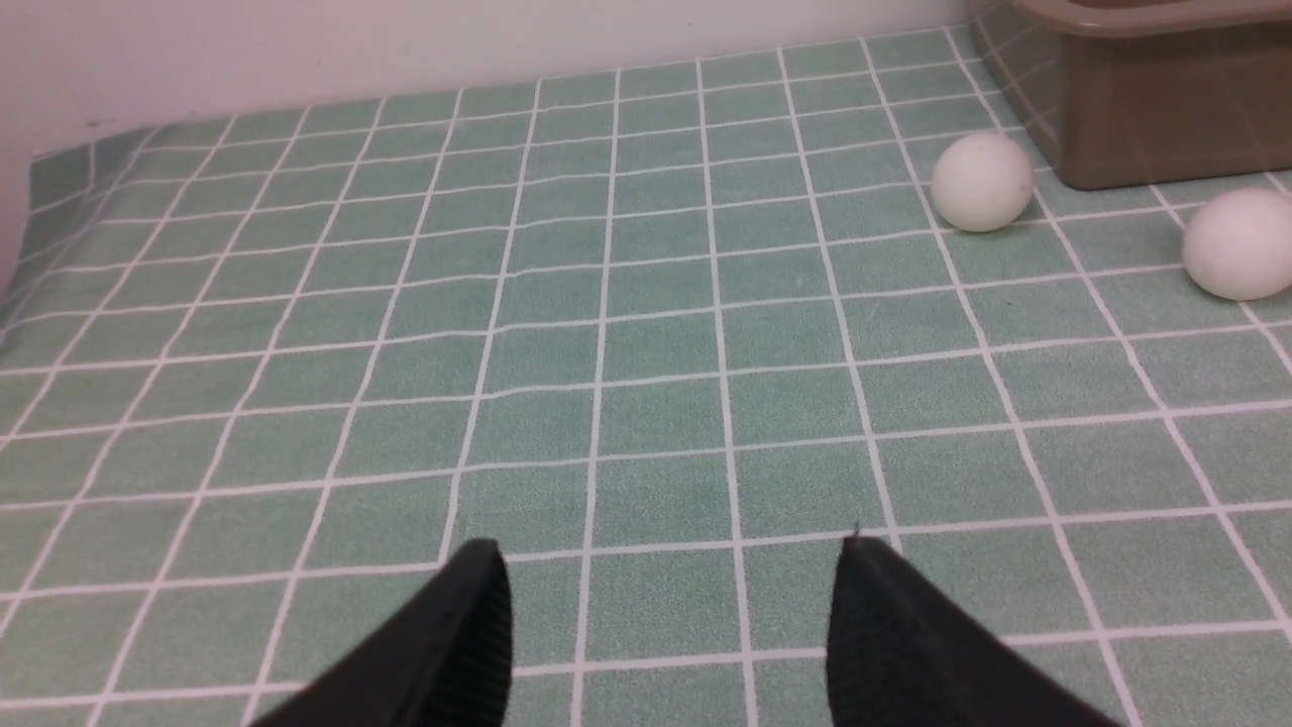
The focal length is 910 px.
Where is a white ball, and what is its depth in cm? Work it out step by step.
Position in the image: (984, 178)
Edge pixels: (982, 132), (982, 231)
Size in pixels = 231 - 132 = 99 px
True size ≈ 4.0 cm
Distance from the camera = focal length * true size / size in pixels = 910 * 4.0 / 99 = 36.8 cm
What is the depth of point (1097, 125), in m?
0.372
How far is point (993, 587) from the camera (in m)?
0.264
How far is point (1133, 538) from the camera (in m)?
0.271
